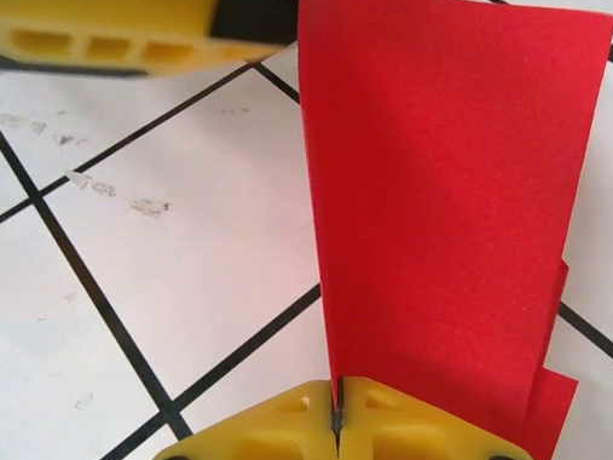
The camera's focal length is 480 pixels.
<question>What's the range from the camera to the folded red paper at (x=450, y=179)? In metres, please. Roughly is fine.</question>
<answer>Estimated at 0.12 m.</answer>
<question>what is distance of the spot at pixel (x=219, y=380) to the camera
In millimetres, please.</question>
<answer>Roughly 134 mm from the viewpoint.</answer>
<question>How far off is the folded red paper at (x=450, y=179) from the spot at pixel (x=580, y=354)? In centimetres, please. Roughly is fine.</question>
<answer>I get 6 cm.</answer>
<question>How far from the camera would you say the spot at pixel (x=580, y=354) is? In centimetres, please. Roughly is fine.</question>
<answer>12 cm or so.</answer>
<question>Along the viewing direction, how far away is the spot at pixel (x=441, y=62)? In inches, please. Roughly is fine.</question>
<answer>5 in, roughly.</answer>
